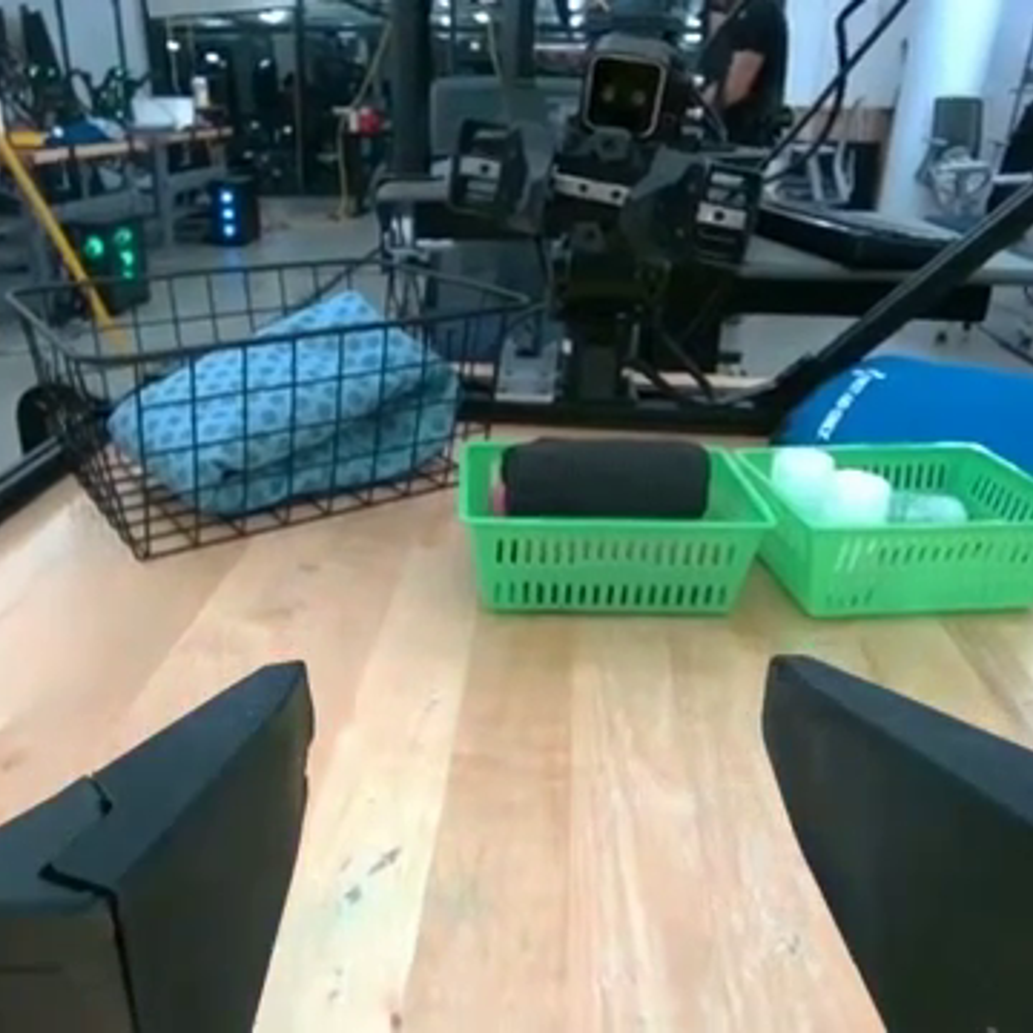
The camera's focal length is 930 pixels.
From the image, the width of the cloth near x=305, y=417 is estimated at 11.1 cm.
The overall length of the cloth near x=305, y=417 works out to 19.8 cm.
